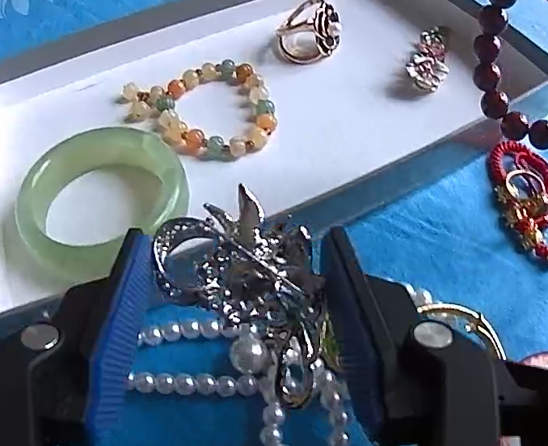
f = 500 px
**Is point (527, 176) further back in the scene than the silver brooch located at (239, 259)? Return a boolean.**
True

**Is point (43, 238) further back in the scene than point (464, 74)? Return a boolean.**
False

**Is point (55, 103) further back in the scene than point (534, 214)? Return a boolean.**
True

